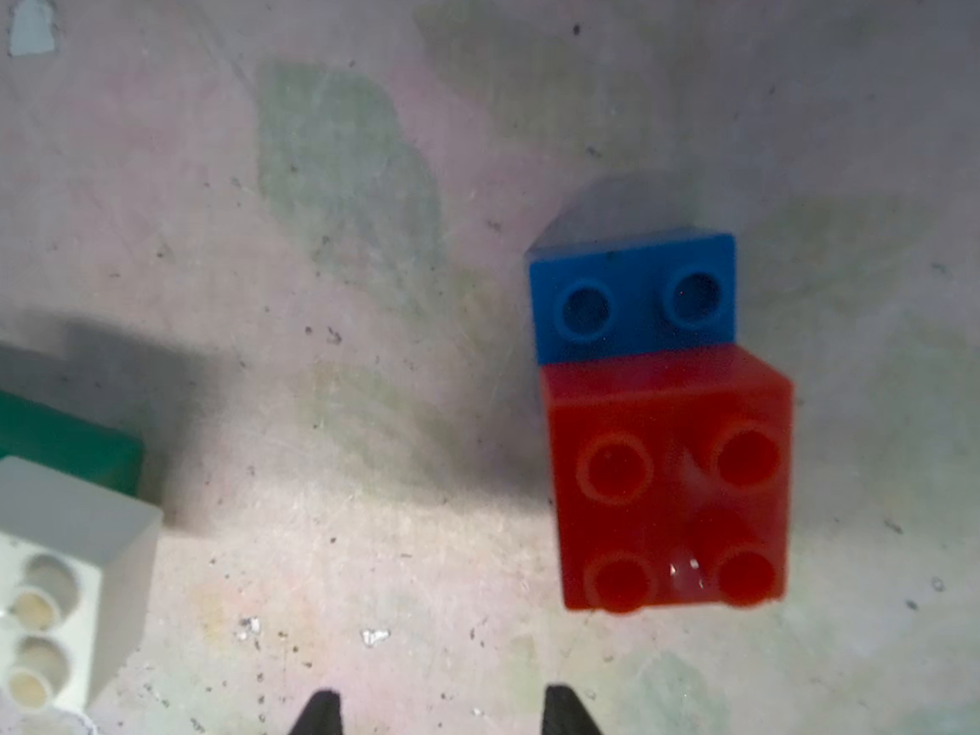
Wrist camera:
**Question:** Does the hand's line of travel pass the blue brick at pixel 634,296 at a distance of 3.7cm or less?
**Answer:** no

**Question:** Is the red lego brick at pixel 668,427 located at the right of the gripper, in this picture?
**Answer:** yes

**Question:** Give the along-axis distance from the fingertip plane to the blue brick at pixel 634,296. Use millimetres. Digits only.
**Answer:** 24

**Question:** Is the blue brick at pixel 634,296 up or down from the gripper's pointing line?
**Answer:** up

